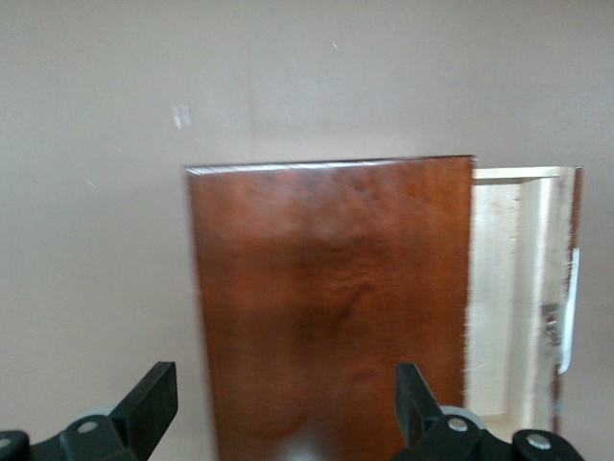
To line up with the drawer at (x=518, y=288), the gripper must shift right.
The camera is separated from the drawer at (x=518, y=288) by 44 centimetres.
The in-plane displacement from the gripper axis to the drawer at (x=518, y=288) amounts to 26 centimetres to the right and 3 centimetres down.
